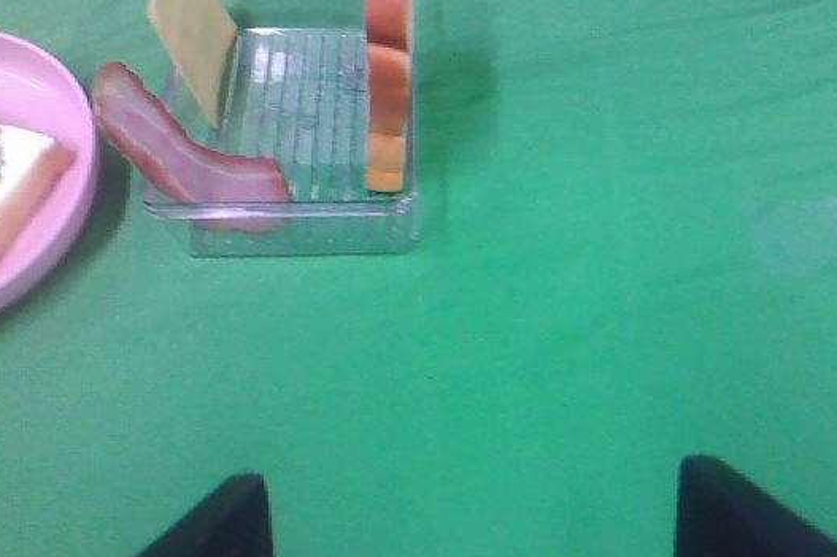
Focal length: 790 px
Q1. The bacon strip: how do the jaws need to move on all three axes to get there?
(A) 13.6 cm right; 0.5 cm up; 30.3 cm forward
(B) 13.6 cm left; 0.5 cm up; 30.3 cm forward
A1. (B) 13.6 cm left; 0.5 cm up; 30.3 cm forward

